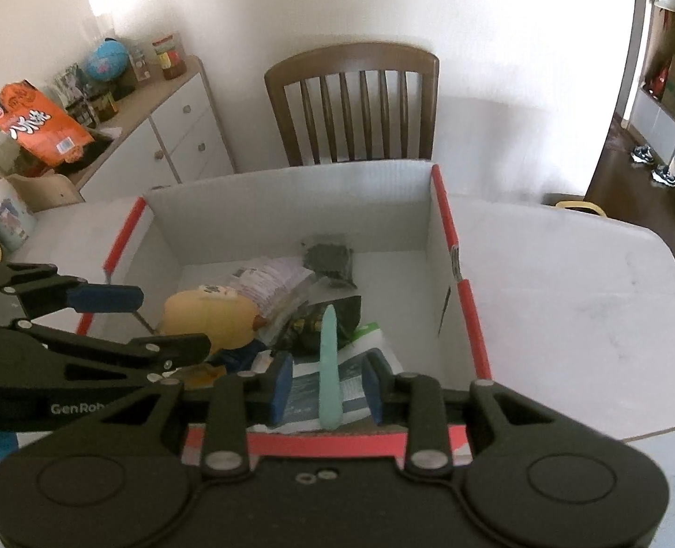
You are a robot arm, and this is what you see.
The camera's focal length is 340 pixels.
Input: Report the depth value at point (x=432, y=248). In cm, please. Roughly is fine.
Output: around 31 cm
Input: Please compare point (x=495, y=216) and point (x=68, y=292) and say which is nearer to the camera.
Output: point (x=68, y=292)
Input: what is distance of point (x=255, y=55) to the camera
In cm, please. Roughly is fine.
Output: around 85 cm
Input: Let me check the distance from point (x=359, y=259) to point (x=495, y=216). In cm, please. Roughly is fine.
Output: around 17 cm
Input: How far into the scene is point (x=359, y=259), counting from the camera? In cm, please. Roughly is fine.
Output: around 35 cm
